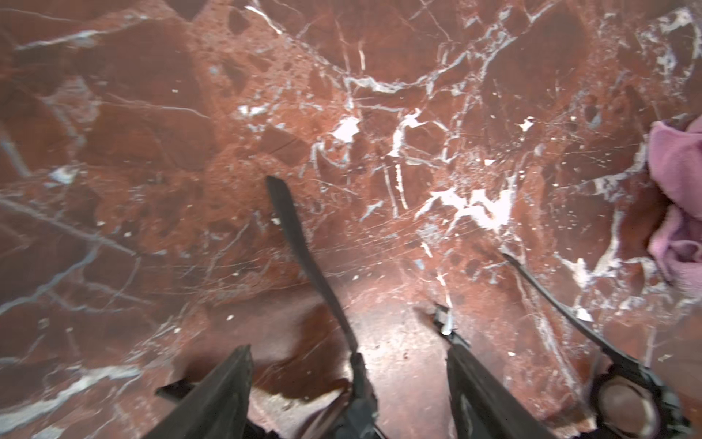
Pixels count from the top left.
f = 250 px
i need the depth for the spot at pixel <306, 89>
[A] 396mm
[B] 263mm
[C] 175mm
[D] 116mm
[C] 175mm
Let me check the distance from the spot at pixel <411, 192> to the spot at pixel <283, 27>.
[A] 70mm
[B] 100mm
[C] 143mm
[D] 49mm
[C] 143mm
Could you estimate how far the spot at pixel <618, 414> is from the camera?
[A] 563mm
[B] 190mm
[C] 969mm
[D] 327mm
[B] 190mm
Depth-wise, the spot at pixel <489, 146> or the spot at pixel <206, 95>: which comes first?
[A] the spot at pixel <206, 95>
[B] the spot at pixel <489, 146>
[A] the spot at pixel <206, 95>
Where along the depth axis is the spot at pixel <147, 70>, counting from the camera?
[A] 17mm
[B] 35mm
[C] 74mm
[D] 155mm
[D] 155mm
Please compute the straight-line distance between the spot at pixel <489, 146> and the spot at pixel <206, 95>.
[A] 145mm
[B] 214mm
[B] 214mm
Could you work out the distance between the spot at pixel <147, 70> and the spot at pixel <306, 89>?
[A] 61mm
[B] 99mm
[B] 99mm
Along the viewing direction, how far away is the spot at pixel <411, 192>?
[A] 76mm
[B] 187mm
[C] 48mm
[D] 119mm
[B] 187mm
